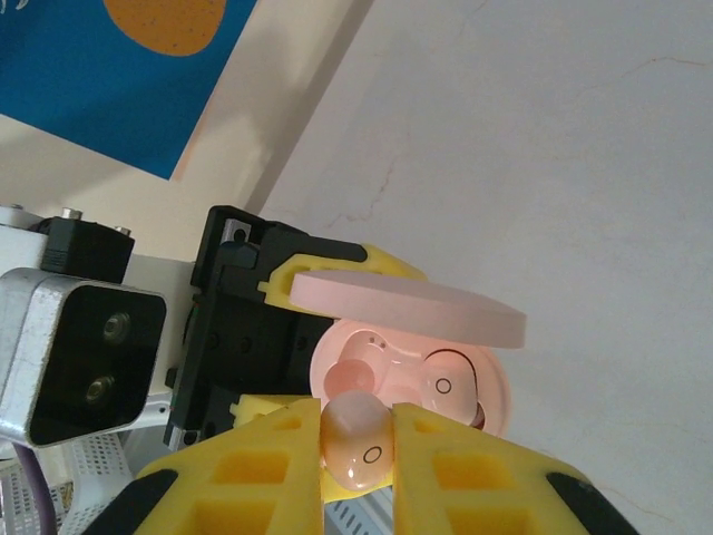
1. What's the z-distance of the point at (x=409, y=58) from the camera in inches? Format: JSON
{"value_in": 22.5}
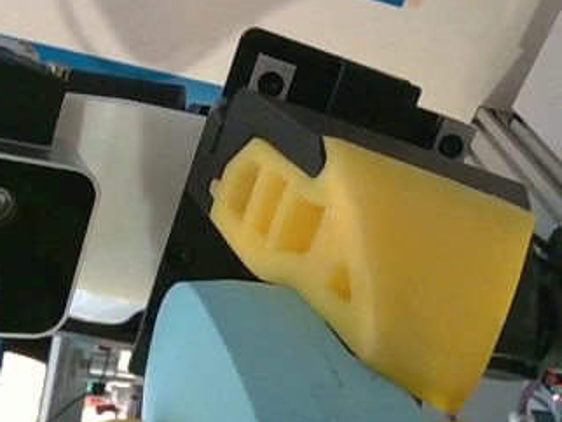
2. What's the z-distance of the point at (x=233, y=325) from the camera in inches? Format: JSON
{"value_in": 3.3}
